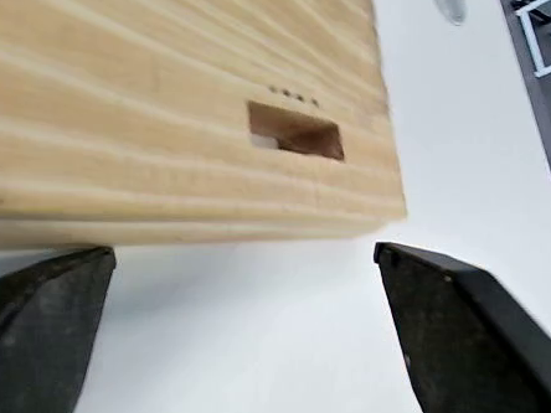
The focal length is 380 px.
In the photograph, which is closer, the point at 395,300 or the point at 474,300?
the point at 474,300

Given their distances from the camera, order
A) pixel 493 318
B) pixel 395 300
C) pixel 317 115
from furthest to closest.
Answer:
pixel 317 115 > pixel 395 300 > pixel 493 318

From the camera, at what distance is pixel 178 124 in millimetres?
90

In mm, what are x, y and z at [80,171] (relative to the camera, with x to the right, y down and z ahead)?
(-39, -7, 73)

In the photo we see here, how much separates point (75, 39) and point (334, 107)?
8.8 centimetres

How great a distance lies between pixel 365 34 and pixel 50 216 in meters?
0.148

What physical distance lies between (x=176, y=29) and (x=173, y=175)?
0.040 metres

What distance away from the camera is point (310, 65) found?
13.4cm

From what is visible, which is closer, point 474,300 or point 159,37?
point 474,300

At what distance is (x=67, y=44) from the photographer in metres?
0.077

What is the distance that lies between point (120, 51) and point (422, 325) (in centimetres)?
8.8

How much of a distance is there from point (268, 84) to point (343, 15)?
6.5cm

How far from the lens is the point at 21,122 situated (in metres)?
0.068

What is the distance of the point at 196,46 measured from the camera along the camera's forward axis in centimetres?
10.0

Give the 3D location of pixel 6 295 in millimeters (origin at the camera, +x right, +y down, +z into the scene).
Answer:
(-45, 15, 62)

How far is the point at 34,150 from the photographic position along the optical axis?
0.069 metres

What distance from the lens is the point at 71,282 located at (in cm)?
7.4

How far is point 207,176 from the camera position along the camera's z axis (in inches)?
3.63

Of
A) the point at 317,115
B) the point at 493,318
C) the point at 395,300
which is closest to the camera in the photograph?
the point at 493,318

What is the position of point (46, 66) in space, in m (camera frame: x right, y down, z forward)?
(-0.045, -0.028, 0.073)

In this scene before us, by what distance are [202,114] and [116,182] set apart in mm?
30

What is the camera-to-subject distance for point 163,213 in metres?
0.084

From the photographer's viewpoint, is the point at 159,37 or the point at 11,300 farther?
the point at 159,37
